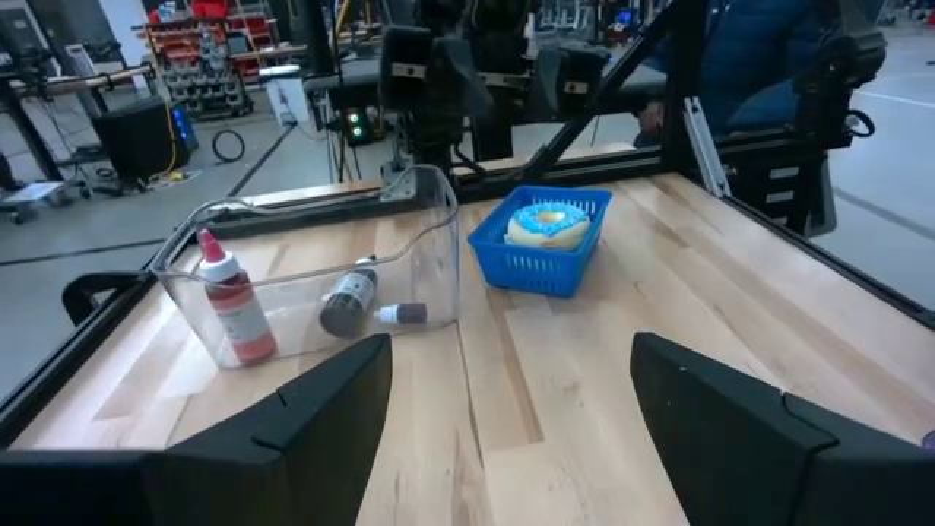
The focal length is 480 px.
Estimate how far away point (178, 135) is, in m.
3.937
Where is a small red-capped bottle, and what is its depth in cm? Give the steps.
Position in the image: (231, 297)
Edge pixels: (201, 232), (263, 359)
Apparent size = √((263 − 201)² + (359 − 232)²) = 141 px
Actual size ≈ 12.0 cm
Distance = focal length × actual size / apparent size = 480 × 12.0 / 141 = 40.9 cm
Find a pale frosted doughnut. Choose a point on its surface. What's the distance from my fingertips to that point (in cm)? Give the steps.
Where the fingertips would meet: at (515, 350), depth ≈ 11.0 cm
Pale frosted doughnut: at (550, 225), depth ≈ 45.6 cm
Forward = object depth − fingertip depth = 45.6 − 11.0 = 34.6 cm
Right of the fingertips ≈ 6.5 cm
Down from the fingertips ≈ -5.9 cm
Straight-line distance = √(forward² + right² + down²) = √(34.6² + 6.5² + (-5.9)²) = 35.7 cm
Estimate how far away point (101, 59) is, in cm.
405.1
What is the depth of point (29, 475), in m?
0.035
